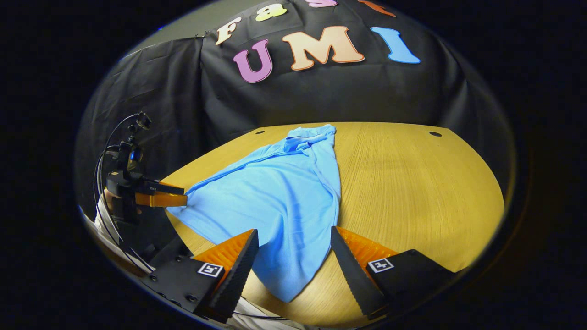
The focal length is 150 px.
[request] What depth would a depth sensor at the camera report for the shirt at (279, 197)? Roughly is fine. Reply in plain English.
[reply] About 26 cm.
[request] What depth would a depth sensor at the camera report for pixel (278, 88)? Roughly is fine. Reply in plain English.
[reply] About 70 cm.
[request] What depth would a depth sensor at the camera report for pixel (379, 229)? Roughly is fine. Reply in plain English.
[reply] About 15 cm.
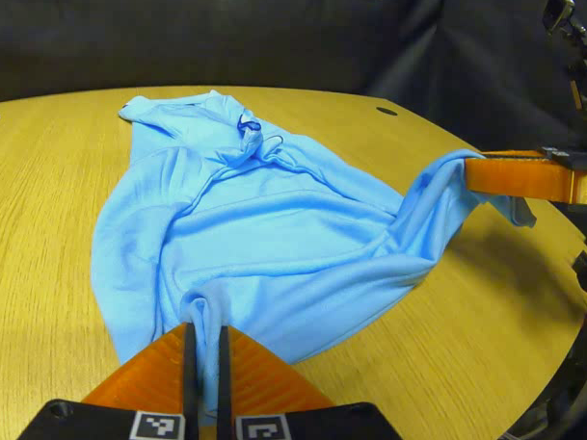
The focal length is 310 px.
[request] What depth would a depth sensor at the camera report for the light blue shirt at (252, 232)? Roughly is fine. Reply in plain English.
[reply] About 22 cm.
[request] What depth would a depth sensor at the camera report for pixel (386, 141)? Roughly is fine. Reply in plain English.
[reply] About 47 cm.
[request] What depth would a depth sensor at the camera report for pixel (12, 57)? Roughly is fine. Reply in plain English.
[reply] About 31 cm.
